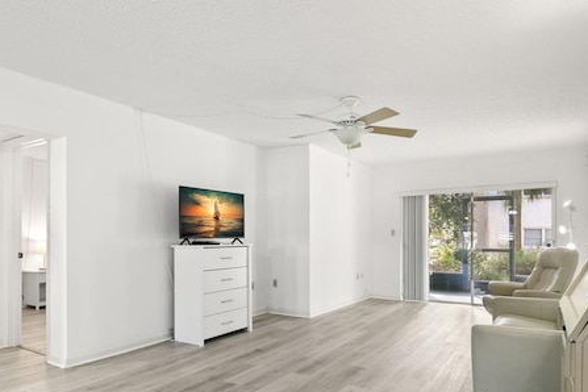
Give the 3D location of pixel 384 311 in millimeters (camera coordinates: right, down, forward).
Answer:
(1402, 1771, 5645)

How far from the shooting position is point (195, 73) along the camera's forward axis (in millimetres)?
3229

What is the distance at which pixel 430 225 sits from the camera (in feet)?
22.3

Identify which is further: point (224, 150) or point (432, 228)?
point (432, 228)

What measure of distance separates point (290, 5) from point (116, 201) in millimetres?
2740

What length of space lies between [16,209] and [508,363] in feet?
16.6

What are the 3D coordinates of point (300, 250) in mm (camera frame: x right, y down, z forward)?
(113, 796, 5477)

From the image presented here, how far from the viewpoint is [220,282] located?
4.40 m

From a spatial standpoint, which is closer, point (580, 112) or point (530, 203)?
point (580, 112)

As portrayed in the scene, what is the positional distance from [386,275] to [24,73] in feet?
18.5

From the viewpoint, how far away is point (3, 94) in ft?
11.0

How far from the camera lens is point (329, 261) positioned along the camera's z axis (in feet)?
19.2

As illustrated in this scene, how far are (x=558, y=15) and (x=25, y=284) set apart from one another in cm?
746

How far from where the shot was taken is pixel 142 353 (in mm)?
3867

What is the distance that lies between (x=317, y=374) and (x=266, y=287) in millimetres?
2673

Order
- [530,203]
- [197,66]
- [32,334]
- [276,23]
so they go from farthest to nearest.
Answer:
[530,203], [32,334], [197,66], [276,23]

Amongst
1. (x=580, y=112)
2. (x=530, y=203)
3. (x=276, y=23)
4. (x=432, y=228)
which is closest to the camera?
(x=276, y=23)

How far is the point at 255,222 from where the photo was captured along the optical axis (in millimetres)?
5737

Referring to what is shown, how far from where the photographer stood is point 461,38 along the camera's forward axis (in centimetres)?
251

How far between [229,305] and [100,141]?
2.17m

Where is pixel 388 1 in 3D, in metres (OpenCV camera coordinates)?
(0.53, -1.06, 2.16)

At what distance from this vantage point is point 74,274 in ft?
11.9

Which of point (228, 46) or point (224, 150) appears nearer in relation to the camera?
point (228, 46)
